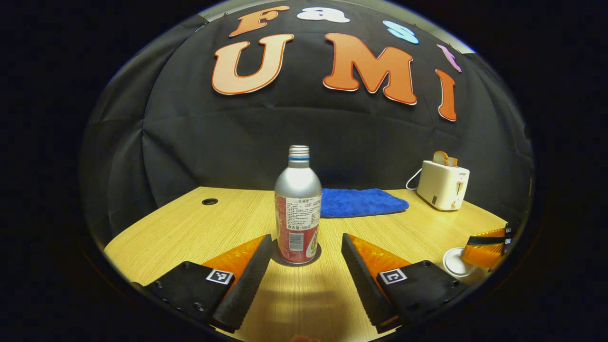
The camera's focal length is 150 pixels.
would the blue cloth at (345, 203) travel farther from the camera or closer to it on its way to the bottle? closer
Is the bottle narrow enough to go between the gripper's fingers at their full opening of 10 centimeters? yes
